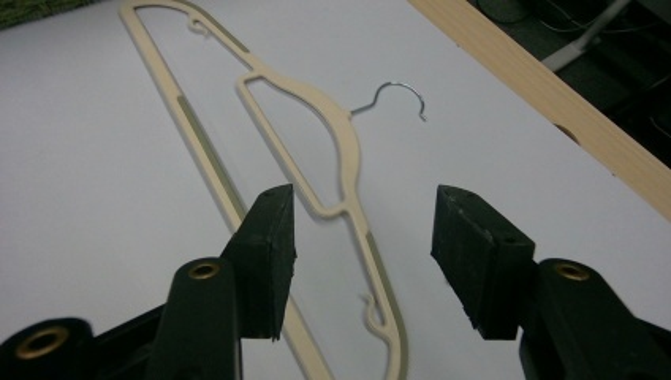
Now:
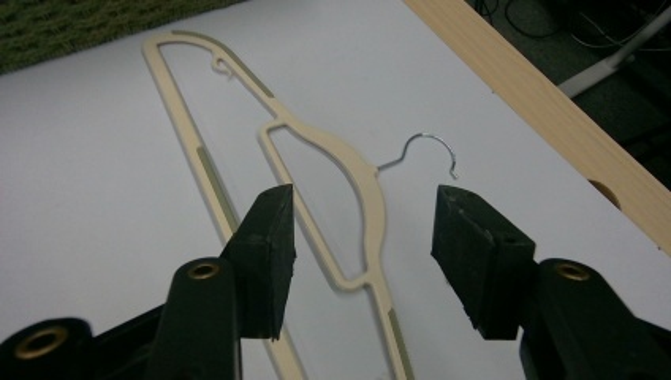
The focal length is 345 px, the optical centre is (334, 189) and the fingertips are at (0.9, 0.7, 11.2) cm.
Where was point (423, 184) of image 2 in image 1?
[394, 125]
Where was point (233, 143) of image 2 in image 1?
[212, 93]
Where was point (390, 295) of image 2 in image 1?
[366, 219]
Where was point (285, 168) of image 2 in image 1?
[263, 114]
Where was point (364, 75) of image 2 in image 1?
[335, 32]
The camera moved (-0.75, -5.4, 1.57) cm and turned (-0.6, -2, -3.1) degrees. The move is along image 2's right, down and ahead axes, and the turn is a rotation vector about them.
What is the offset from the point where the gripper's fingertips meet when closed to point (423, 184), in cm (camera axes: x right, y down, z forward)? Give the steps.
Same point in image 1: (394, 125)
Lens distortion: small
Without the rotation = (394, 125) rotated by (0.6, 2, 3.1) degrees = (410, 125)
Parallax in y = 125 - 184 = -59 px
Pixels from centre = 125 - 189 = -64 px
Depth = (focal length * move down - pixels from centre * move ahead) / parallax = (345 * (-5.4) - (-64) * 1.57) / (-59) = (-1863 - (-100.48)) / (-59) = -1762.52 / (-59) = 29.9 cm
Right of the camera = (x - centre x) * depth / focal length = (423 - 334) * 29.9 / 345 = 7.7 cm
Down from the camera = (y - centre y) * depth / focal length = (184 - 189) * 29.9 / 345 = -0.4 cm
From the fingertips = (right, down, depth) - fingertips = (7.7, -0.4, 29.9) - (0.9, 0.7, 11.2) = (6.8, -1.1, 18.7) cm
Between the fingers? no
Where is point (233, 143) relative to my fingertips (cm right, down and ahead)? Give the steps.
Same point in image 1: (212, 93)
Lens distortion: small
Without the rotation = (212, 93) rotated by (0.6, 2, 3.1) degrees = (230, 84)
Parallax in y = 84 - 143 = -59 px
Pixels from centre = 84 - 189 = -105 px
Depth = (focal length * move down - pixels from centre * move ahead) / parallax = (345 * (-5.4) - (-105) * 1.57) / (-59) = (-1863 - (-164.85)) / (-59) = -1698.15 / (-59) = 28.8 cm
Right of the camera = (x - centre x) * depth / focal length = (233 - 334) * 28.8 / 345 = -8.4 cm
Down from the camera = (y - centre y) * depth / focal length = (143 - 189) * 28.8 / 345 = -3.8 cm
From the fingertips = (right, down, depth) - fingertips = (-8.4, -3.8, 28.8) - (0.9, 0.7, 11.2) = (-9.3, -4.5, 17.6) cm
Between the fingers? no
